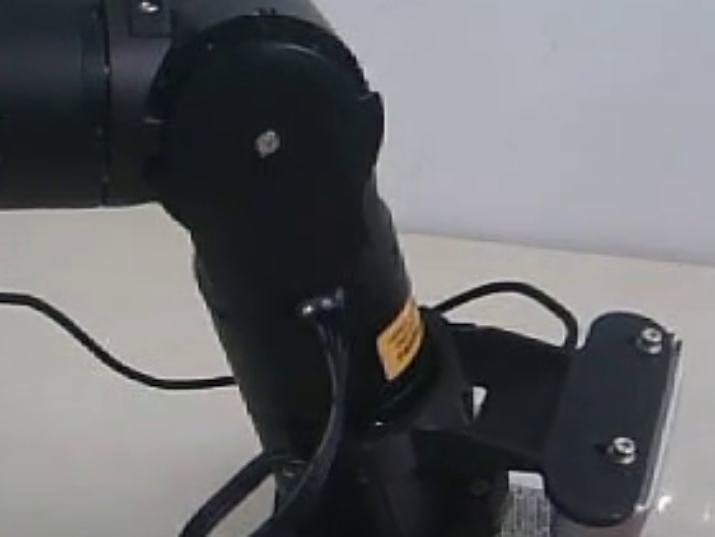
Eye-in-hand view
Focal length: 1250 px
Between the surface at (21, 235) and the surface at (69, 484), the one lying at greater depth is the surface at (21, 235).
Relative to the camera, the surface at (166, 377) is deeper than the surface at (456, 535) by 29.7 cm.
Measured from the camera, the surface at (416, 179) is 79.0 cm away.
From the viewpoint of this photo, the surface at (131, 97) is 30.5 cm away.
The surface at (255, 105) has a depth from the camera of 30.3 cm.
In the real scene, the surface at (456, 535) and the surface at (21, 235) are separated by 55.6 cm, point to point.
